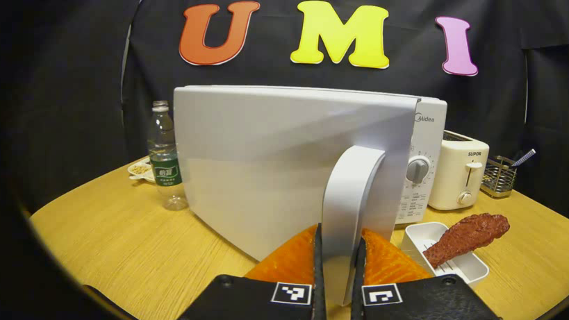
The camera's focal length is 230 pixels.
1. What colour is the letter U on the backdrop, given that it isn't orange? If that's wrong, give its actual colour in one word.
Orange
2. Point x=219, y=54 is further than point x=435, y=147 by how much (cm)? A rough figure will do. Digits only.
42
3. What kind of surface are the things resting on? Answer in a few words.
A light wood-coloured tabletop
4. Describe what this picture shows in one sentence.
A gripper with orange pads is at the handle of a white microwave's open door, with a bottle, a toaster and a white dish holding a reddish-brown food-like item nearby.
5. Taking depth into account, what's the distance between point x=435, y=147 and the door handle seen at x=349, y=204 (cm)? A rough figure will do. Digits only.
23
6. What depth does the camera see the door handle seen at x=349, y=204 at (cm)? A rough figure will do. Digits only.
10
